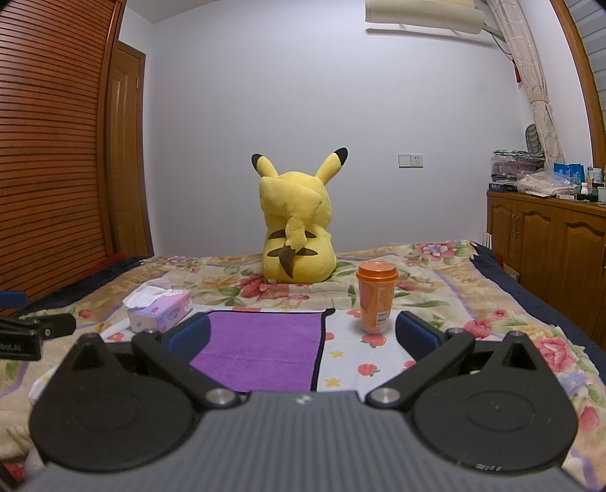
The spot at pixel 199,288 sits 0.9 meters from the camera.
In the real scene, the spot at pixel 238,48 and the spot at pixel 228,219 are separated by 1.3 meters, point to point.
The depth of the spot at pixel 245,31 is 1.6 meters.
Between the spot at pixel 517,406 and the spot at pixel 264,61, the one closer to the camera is the spot at pixel 517,406.
